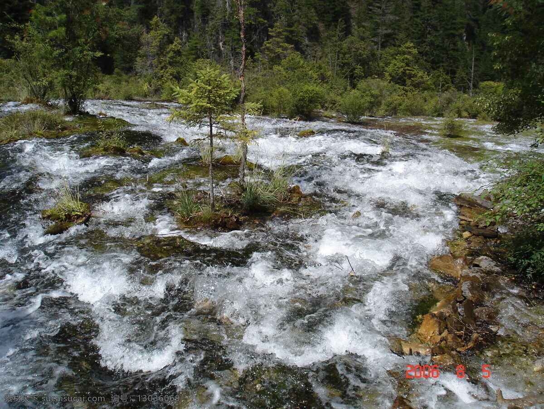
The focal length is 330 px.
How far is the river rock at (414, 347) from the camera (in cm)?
348.2
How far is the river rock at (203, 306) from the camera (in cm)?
410.2
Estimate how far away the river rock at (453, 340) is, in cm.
351.6
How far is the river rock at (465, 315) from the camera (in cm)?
387.9
